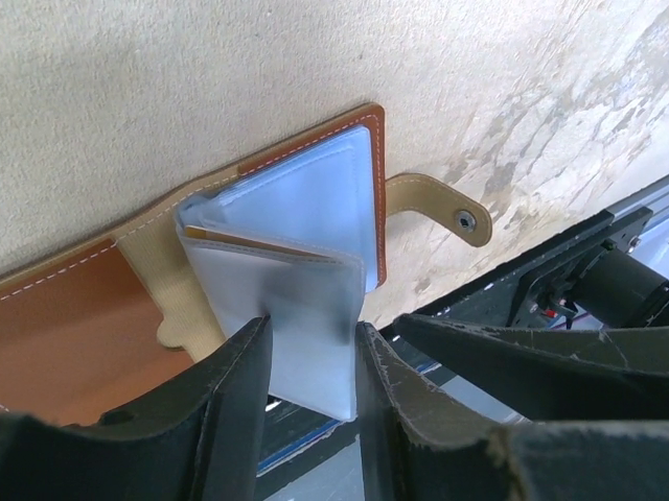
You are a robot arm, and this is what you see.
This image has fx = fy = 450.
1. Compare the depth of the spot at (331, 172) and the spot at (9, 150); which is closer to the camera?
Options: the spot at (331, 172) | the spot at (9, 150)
the spot at (9, 150)
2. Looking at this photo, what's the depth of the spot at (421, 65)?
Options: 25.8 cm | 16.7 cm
16.7 cm
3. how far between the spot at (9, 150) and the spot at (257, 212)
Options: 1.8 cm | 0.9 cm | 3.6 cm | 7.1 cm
7.1 cm
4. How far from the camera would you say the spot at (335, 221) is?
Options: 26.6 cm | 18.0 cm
18.0 cm
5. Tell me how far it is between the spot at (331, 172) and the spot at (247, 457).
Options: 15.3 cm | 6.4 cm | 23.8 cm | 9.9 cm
9.9 cm
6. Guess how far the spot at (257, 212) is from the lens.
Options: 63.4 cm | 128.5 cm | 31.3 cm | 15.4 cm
15.4 cm
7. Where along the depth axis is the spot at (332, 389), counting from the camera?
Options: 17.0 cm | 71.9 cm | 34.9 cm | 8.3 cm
17.0 cm
